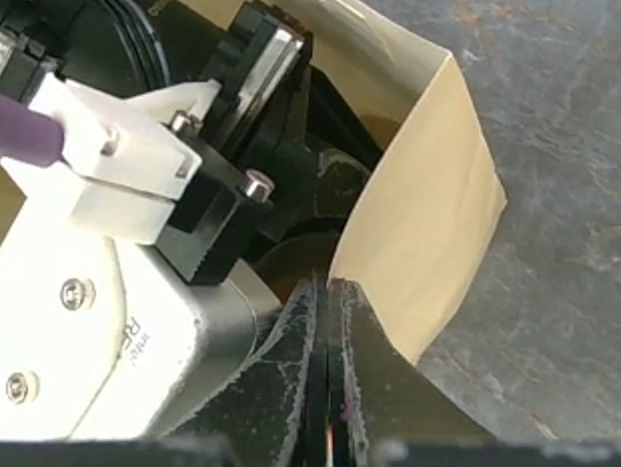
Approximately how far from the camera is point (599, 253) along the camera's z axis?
0.375m

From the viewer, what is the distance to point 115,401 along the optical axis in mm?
127

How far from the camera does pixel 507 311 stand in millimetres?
384

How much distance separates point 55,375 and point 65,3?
93mm

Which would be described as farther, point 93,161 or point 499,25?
point 499,25

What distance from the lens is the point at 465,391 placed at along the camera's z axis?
38.5cm

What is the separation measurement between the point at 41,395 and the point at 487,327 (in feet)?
0.938

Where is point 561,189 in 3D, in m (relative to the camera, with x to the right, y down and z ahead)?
(0.125, -0.022, 0.383)

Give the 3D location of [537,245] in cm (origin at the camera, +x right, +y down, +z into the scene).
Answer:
(11.2, 0.6, 38.4)

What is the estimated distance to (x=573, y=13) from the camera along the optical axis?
15.40 inches

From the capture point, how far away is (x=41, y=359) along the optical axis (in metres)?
0.133

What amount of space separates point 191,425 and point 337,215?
0.118 m

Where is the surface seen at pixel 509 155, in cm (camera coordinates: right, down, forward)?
(10.1, -4.0, 39.2)

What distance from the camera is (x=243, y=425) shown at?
8.3cm

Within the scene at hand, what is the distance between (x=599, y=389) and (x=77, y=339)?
302 mm

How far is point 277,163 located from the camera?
164 mm

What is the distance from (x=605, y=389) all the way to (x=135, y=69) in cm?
28.2

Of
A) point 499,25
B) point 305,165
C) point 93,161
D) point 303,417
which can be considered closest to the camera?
point 303,417

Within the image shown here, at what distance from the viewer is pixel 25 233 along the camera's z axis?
0.441ft

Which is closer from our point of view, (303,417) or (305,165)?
(303,417)

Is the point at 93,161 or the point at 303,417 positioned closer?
the point at 303,417

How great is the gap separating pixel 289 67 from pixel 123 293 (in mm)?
63

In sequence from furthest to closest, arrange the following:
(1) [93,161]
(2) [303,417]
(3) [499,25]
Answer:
(3) [499,25] > (1) [93,161] > (2) [303,417]
